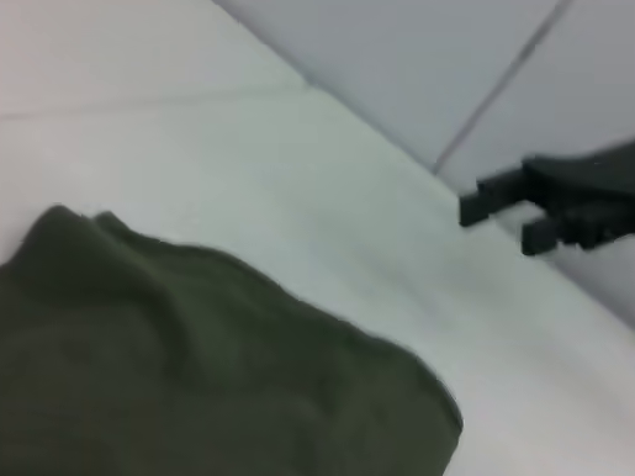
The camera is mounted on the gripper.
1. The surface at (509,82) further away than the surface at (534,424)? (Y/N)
Y.
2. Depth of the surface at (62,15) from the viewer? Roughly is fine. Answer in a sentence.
The distance between the lens and the surface at (62,15) is 65 centimetres.
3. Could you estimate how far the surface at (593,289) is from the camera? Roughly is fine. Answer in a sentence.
Looking through the camera, the surface at (593,289) is about 83 centimetres away.
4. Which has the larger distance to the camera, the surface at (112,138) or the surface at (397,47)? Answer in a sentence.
Ranking the surface at (112,138) and the surface at (397,47) by depth, the farther comes out as the surface at (397,47).
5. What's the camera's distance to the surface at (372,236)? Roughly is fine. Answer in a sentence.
From where the picture was taken, the surface at (372,236) is about 65 centimetres away.
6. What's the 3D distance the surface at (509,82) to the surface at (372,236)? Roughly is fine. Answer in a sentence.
The surface at (372,236) lies at a distance from the surface at (509,82) of about 28 centimetres.
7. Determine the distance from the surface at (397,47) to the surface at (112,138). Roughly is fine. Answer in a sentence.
The segment joining the surface at (397,47) and the surface at (112,138) has a length of 42 centimetres.
